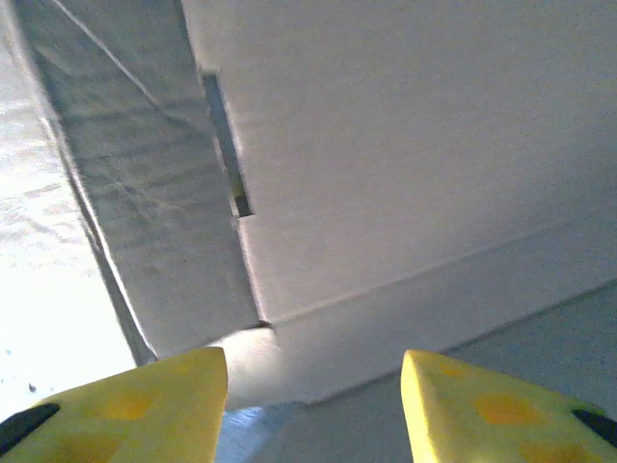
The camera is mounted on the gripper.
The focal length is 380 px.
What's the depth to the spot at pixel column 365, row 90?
0.173 m
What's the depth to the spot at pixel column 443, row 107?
0.188 m
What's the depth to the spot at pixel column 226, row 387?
0.094 m
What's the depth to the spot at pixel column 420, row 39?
0.173 m
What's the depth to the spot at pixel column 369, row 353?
0.228 m
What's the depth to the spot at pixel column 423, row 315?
0.232 m
